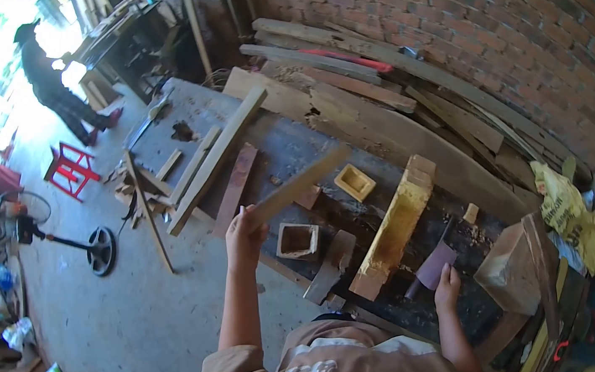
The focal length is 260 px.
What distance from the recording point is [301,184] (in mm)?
530

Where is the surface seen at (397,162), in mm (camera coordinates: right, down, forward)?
(433, -105, 1057)

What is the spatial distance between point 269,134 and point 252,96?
151 millimetres

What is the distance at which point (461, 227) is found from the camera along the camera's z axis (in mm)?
602

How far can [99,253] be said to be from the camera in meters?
1.490

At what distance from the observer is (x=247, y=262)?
44.4 centimetres

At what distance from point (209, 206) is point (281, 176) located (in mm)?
244

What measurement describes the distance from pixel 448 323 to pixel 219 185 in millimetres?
714

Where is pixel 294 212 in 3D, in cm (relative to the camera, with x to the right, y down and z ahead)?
(-0.9, 7.2, 70.5)

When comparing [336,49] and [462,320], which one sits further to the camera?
[336,49]

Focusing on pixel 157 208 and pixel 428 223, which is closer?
pixel 428 223

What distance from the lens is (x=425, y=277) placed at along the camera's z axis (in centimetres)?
53.1

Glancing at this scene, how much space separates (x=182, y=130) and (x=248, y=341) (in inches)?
31.51

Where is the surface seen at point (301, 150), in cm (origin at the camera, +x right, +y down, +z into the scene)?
(1.1, -10.8, 77.6)

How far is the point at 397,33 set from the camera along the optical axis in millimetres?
1196

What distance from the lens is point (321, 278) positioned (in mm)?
605

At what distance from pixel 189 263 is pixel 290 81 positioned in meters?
1.171

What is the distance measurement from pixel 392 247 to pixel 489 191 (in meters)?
0.703

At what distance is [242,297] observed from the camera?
409 millimetres

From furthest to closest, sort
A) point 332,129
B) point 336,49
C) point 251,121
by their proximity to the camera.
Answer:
point 336,49 → point 332,129 → point 251,121

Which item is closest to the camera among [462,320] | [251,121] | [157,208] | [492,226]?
[462,320]

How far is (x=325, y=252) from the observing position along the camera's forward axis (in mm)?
630

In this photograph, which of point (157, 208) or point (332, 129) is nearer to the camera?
point (332, 129)
